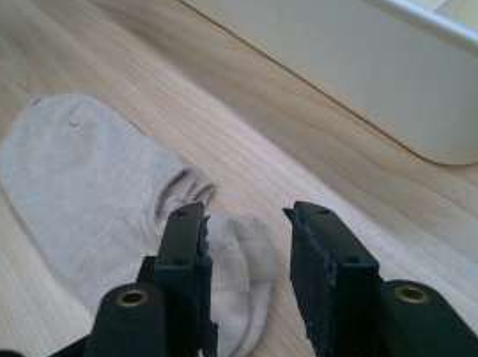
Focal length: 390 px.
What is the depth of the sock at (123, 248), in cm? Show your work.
True span ≈ 9.0 cm
Endpoints: (83, 307), (184, 161)
Span in the image = √((184 − 83)² + (307 − 161)²) = 178 px
Distance from the camera = focal length × true span / span in the image = 390 × 9.0 / 178 = 19.7 cm
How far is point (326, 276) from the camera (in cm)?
7.4
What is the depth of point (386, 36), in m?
0.146
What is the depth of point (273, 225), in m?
0.186
